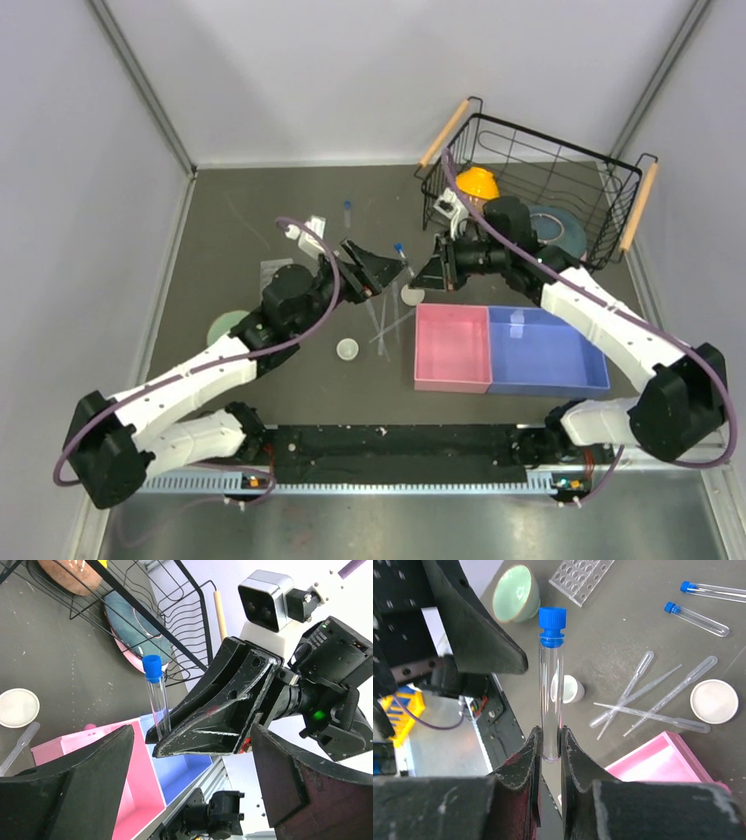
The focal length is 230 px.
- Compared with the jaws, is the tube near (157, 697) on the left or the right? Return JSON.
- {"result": "left"}
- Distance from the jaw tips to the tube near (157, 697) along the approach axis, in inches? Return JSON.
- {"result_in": 1.0}
